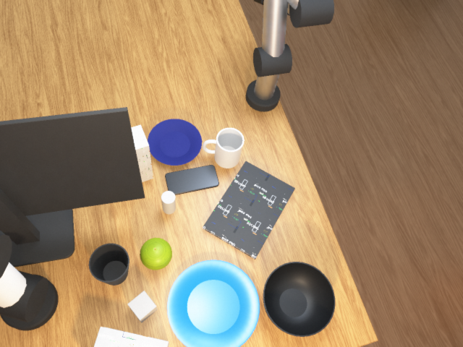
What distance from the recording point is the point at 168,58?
1.418 m

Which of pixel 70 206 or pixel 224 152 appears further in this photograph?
pixel 224 152

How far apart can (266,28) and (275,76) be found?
151 mm

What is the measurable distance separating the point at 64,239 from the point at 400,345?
4.983 ft

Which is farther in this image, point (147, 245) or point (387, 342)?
point (387, 342)

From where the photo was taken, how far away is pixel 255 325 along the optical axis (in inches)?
41.76

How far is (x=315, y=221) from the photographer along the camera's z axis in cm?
121.5

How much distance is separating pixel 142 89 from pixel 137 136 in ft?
1.109

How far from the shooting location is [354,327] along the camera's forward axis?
1.098 meters

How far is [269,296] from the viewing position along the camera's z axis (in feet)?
3.574

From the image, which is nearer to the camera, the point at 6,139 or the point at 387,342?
the point at 6,139

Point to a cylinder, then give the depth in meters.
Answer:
[168, 202], 1.115 meters

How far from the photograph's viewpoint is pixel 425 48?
2.709 m

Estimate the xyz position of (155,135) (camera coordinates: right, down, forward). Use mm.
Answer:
(-220, -111, 1273)

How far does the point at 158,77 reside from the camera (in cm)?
138.1

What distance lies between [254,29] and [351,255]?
145.1 centimetres

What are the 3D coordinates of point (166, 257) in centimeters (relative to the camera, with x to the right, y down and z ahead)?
(-16.0, 20.6, 106.7)

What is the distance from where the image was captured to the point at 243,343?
1.041 metres
